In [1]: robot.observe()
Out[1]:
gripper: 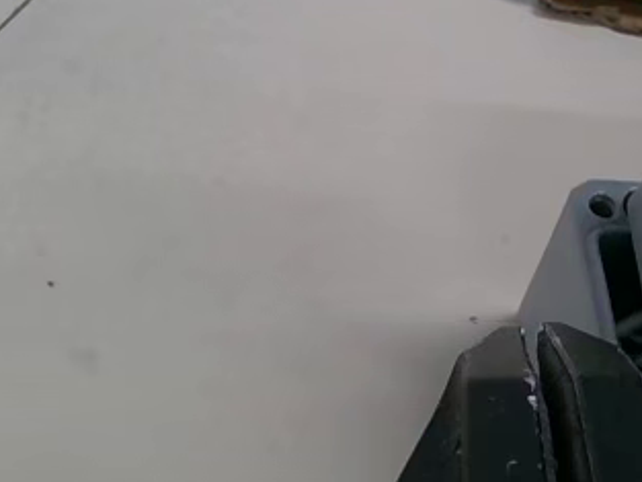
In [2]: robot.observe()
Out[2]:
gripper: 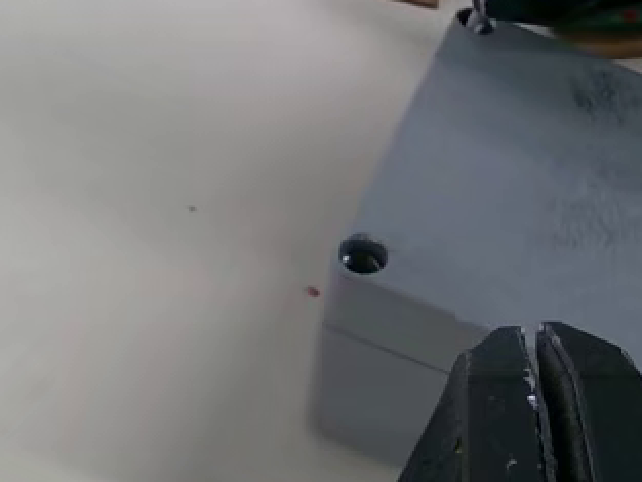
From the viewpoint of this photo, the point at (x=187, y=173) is 20.3 centimeters away.
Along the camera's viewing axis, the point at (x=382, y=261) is 12.7 centimeters out.
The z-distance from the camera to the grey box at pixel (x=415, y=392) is 13.9 centimeters.
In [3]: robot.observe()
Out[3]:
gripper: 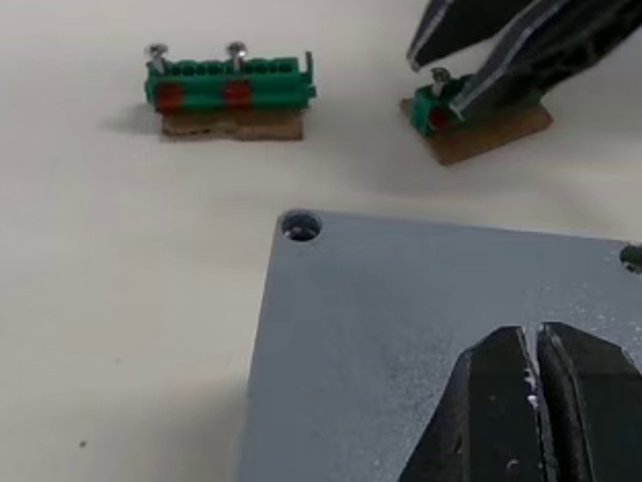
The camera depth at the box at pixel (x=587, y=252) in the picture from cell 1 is 11.3 centimeters.
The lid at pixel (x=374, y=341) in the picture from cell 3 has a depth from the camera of 13.7 centimeters.
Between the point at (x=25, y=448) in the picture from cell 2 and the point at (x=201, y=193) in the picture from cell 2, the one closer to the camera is the point at (x=25, y=448) in the picture from cell 2.
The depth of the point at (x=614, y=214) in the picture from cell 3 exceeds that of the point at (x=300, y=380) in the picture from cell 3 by 8.6 centimeters.
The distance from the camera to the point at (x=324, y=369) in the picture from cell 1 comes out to 15.1 centimeters.
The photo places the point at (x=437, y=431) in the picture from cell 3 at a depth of 7.2 centimeters.
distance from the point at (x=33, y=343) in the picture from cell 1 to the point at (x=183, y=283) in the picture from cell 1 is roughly 2.8 centimeters
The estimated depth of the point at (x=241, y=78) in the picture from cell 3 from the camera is 24.1 centimeters.
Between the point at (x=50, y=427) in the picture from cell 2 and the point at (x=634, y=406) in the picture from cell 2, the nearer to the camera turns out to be the point at (x=634, y=406) in the picture from cell 2.
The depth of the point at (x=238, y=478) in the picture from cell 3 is 12.5 centimeters.
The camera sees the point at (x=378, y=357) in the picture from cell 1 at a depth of 15.3 centimeters.
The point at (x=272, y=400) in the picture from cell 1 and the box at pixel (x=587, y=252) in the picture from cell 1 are 6.4 centimeters apart.
